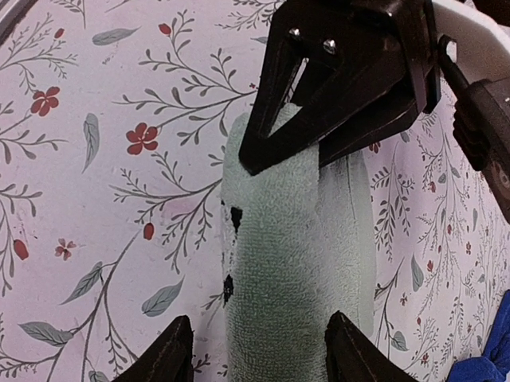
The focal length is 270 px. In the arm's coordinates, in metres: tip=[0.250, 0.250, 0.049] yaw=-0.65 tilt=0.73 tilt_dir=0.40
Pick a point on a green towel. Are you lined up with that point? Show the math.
Green towel: pixel (298, 223)
Spot straight below the gripper: (259, 328)
Error right in the picture: about 0.016 m
Error up in the picture: about 0.040 m
Picture right, in the arm's axes = (cos(yaw), sin(yaw)) = (cos(-0.65), sin(-0.65)) = (0.796, -0.605)
Picture up, in the arm's axes = (-sin(yaw), cos(yaw)) = (0.605, 0.796)
Move = error right * picture right + error up * picture up = 0.016 * (0.796, -0.605) + 0.040 * (0.605, 0.796) = (0.037, 0.022) m
Target = tip + move = (0.250, 0.250) + (0.037, 0.022) = (0.287, 0.272) m
Length of the move = sqrt(0.037^2 + 0.022^2) = 0.043 m
Lined up (within 0.02 m)? 0.043 >= 0.02, so no
